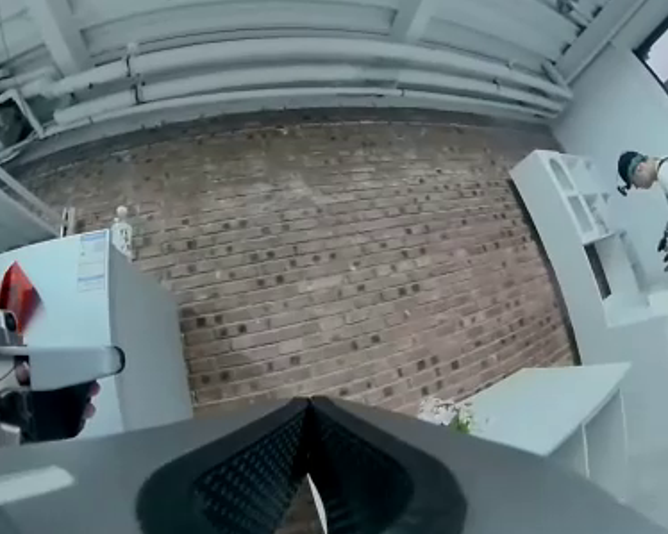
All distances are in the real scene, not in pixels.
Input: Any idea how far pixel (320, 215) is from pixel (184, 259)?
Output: roughly 26.2 inches
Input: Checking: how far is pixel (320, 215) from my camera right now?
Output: roughly 50.9 inches
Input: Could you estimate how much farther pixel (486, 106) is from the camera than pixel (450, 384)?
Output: roughly 28.7 inches
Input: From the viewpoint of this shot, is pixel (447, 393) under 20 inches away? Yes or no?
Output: no
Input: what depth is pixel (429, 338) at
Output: roughly 47.9 inches
